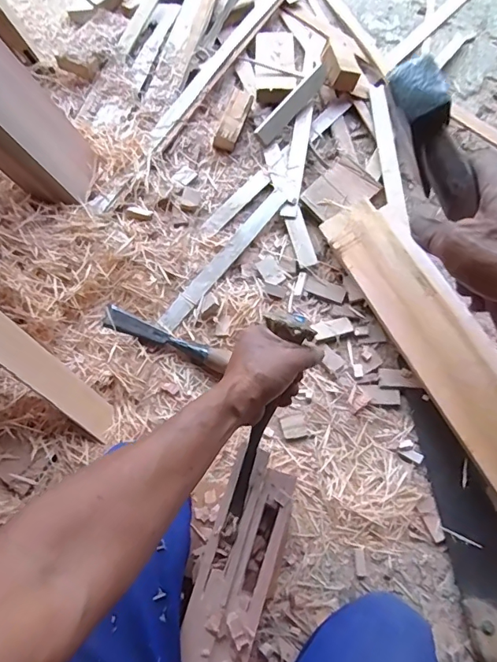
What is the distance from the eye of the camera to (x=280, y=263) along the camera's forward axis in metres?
0.82

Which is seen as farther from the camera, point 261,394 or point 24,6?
point 24,6

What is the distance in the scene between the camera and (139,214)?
85.0 centimetres

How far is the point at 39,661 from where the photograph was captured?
9.38 inches

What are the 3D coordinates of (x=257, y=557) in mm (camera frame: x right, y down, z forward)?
(10, 259, 527)

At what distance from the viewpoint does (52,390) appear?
651 millimetres

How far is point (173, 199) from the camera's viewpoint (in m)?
0.86

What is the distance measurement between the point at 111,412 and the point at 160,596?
31.2 cm

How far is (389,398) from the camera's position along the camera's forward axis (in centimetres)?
74.8

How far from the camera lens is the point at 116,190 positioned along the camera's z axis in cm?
85.6

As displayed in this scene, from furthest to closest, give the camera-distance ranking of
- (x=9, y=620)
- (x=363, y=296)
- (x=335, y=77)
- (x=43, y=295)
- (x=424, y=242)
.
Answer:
(x=335, y=77), (x=363, y=296), (x=43, y=295), (x=424, y=242), (x=9, y=620)

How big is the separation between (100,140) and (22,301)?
0.39m

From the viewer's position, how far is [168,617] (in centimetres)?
46.0

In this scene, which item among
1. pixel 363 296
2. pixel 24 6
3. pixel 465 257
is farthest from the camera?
pixel 24 6

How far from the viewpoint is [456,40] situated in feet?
3.40

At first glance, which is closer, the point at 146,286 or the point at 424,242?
the point at 424,242

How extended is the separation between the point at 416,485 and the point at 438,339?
220 millimetres

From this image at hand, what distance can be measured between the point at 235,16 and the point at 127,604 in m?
1.13

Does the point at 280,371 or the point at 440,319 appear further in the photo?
the point at 440,319

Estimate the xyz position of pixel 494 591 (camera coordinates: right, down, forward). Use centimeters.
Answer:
(33.4, 35.6, 64.2)

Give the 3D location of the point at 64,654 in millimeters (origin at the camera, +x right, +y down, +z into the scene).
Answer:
(-105, 185, 257)

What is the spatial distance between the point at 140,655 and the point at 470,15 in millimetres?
1338

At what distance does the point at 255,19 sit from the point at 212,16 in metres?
0.10
